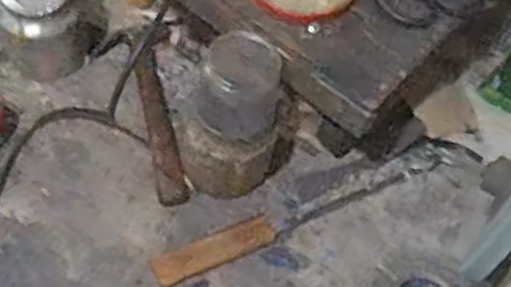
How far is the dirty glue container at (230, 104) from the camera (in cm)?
74.4
